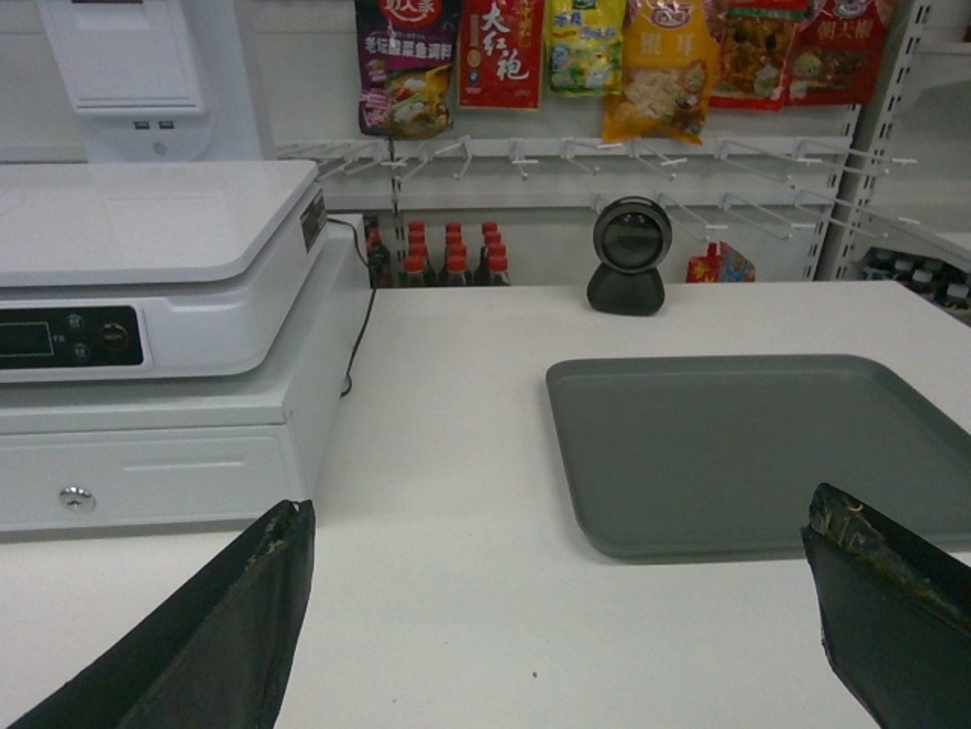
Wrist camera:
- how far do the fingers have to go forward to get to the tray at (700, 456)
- 12.8 in
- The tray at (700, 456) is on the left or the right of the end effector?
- Right
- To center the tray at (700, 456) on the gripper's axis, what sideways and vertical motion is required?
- Right: 6.2 in, then down: 9.6 in
